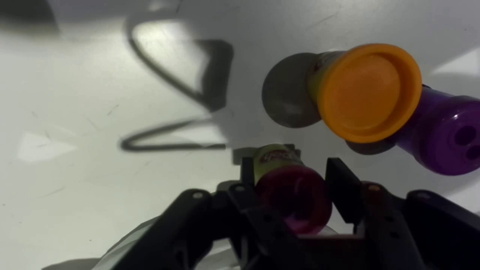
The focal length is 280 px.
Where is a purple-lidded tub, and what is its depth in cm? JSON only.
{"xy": [439, 135], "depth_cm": 14.8}
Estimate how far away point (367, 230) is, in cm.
9.4
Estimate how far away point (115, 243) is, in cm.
23.2
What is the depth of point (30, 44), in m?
0.171
